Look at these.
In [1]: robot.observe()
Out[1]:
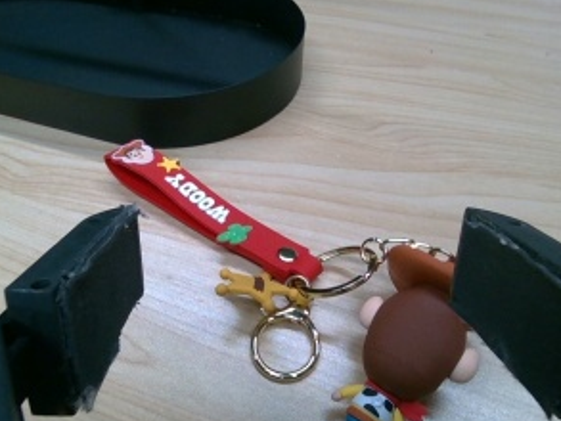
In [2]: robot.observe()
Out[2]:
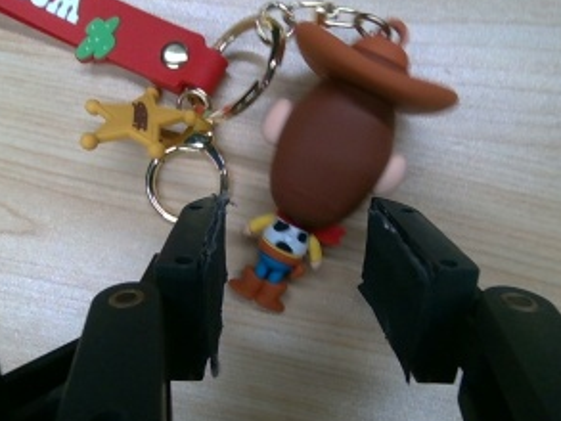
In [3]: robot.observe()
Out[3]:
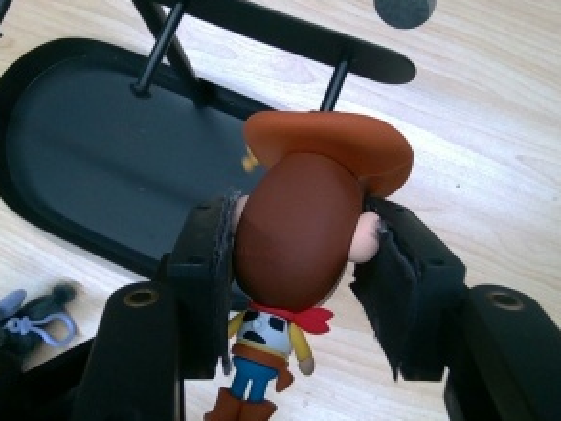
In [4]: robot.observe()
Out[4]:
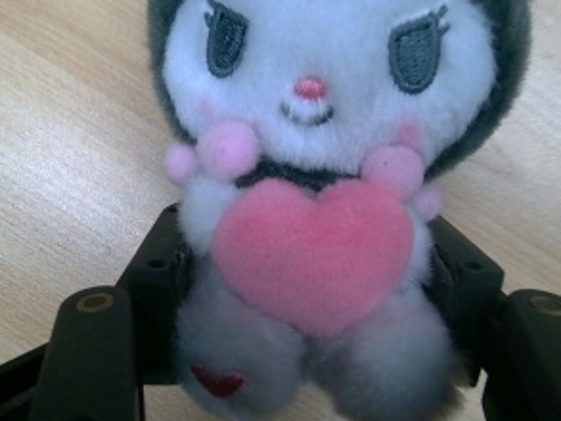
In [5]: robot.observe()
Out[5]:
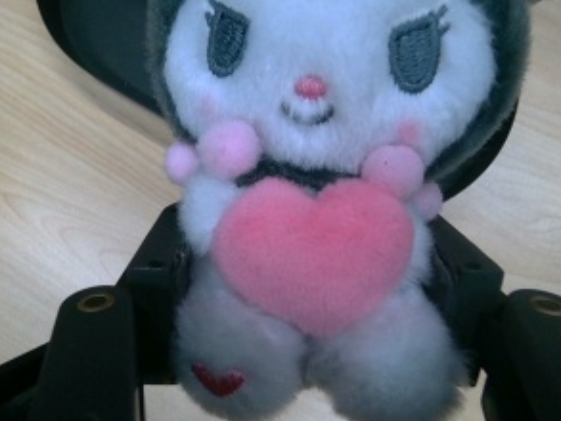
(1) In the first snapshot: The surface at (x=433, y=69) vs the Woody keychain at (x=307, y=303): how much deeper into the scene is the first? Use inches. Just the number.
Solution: 4.9
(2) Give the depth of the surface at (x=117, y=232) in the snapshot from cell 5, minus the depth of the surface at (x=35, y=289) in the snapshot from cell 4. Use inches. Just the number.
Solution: 5.3
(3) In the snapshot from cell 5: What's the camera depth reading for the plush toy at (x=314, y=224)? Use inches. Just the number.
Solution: 2.5
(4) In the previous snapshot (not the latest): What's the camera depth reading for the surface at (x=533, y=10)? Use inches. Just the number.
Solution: 4.6
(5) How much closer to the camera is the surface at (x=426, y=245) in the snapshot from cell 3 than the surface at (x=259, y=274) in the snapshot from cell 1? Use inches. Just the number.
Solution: 3.0
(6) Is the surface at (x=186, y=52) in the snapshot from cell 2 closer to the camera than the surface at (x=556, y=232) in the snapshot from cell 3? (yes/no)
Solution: yes
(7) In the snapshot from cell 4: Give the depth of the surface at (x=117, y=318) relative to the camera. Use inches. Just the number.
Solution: 2.5
